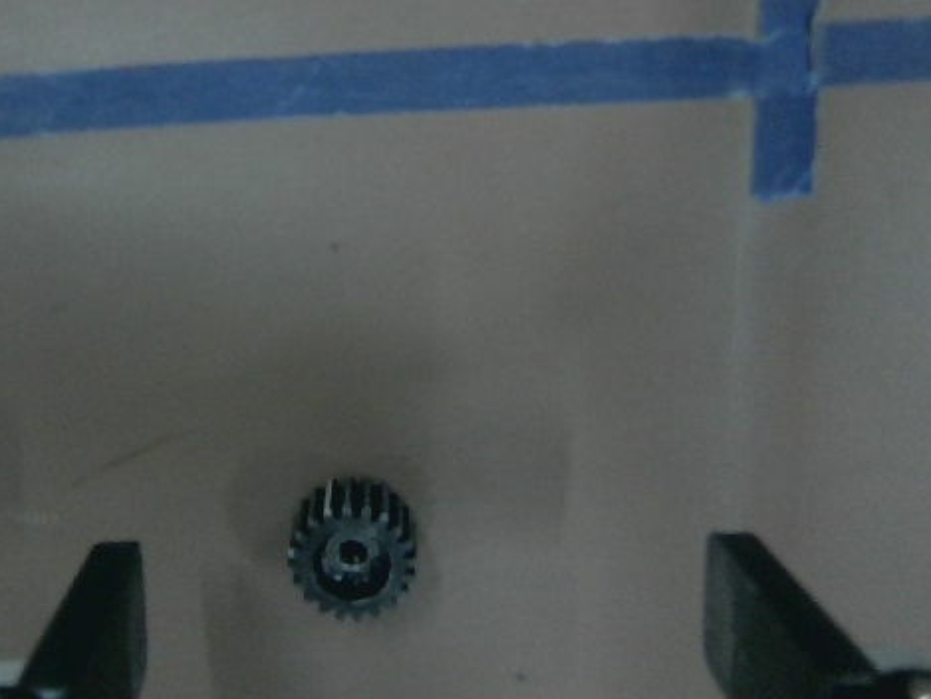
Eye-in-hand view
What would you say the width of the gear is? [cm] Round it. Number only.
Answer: 2
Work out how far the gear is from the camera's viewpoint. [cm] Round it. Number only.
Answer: 16
